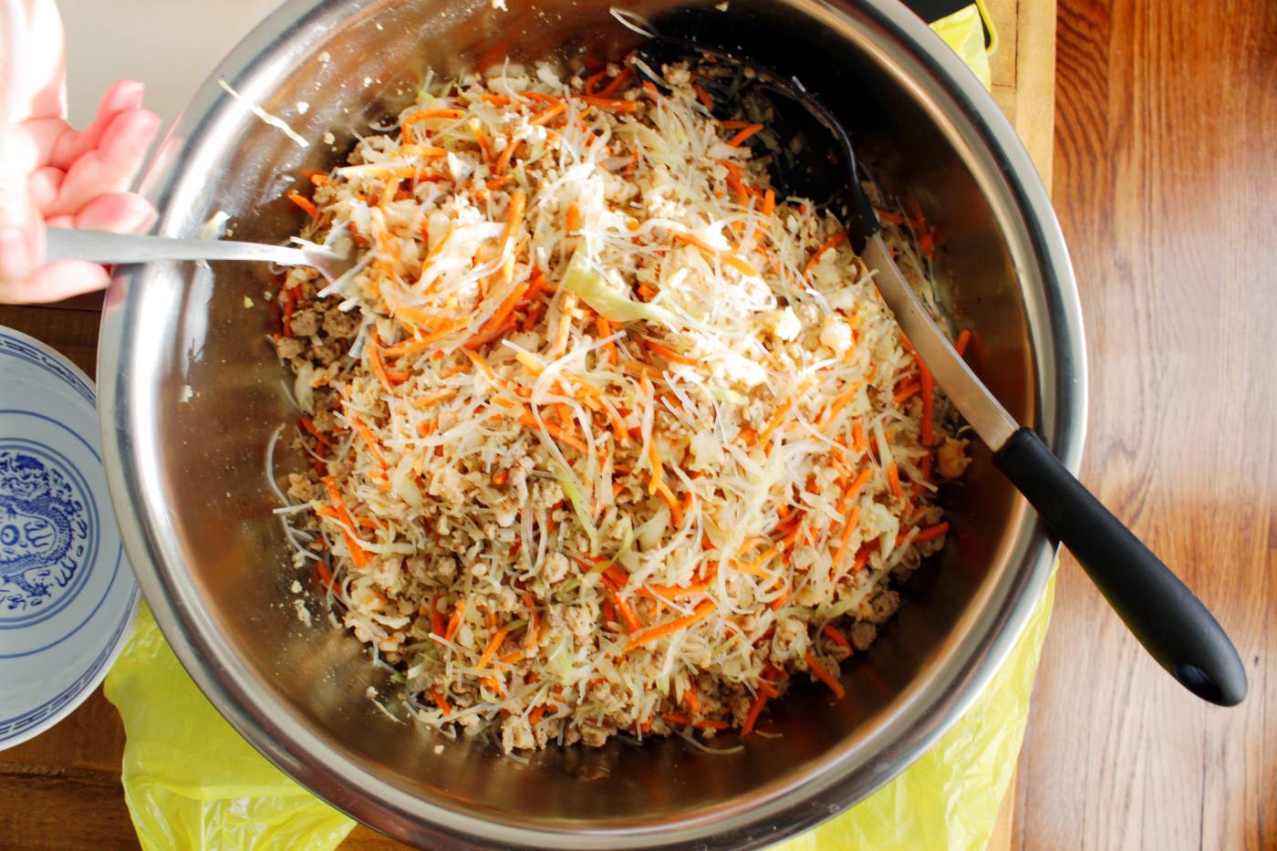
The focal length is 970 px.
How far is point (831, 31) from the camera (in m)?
0.40
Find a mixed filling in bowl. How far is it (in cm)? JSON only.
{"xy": [599, 411], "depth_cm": 39.6}
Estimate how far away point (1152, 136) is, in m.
0.53
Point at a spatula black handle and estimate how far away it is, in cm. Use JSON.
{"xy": [1126, 574], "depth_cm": 33.5}
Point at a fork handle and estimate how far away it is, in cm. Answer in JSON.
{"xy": [159, 248], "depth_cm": 35.6}
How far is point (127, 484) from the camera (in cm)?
37.0
